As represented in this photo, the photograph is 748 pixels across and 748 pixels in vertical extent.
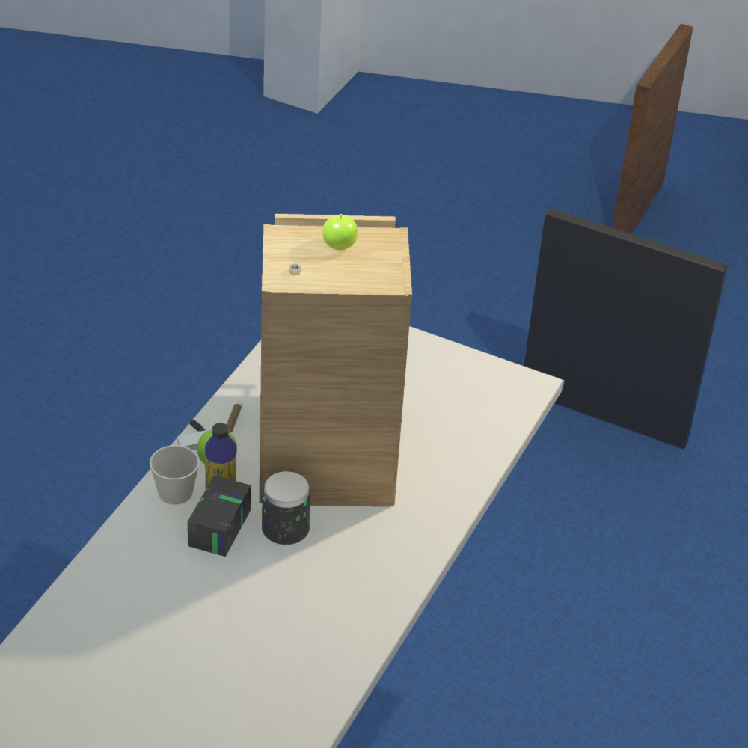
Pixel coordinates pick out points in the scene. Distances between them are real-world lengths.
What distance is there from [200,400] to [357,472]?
1622 millimetres

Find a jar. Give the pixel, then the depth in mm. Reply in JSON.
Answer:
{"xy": [286, 508], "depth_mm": 3289}

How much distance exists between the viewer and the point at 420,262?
17.853 feet

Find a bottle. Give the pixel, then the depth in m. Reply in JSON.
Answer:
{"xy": [220, 455], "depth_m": 3.359}

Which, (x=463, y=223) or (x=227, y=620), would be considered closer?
(x=227, y=620)

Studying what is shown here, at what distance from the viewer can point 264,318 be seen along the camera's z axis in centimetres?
313.4

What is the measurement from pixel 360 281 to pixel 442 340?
70.8 cm

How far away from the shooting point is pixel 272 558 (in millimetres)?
3326

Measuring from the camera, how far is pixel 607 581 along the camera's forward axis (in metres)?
4.516

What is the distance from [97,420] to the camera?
4.859 m

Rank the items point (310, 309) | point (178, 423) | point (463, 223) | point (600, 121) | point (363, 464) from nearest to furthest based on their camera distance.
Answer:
1. point (310, 309)
2. point (363, 464)
3. point (178, 423)
4. point (463, 223)
5. point (600, 121)

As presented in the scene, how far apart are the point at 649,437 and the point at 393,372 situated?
6.056ft

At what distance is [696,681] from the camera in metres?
4.293

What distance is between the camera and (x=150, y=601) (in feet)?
10.613

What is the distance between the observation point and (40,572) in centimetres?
444.4

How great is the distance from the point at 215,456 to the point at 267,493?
13.6 centimetres

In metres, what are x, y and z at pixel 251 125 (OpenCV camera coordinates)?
(-0.395, -0.804, 5.940)

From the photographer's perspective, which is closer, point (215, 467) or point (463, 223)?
point (215, 467)

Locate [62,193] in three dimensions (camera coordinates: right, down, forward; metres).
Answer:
(-0.951, -0.552, 5.609)
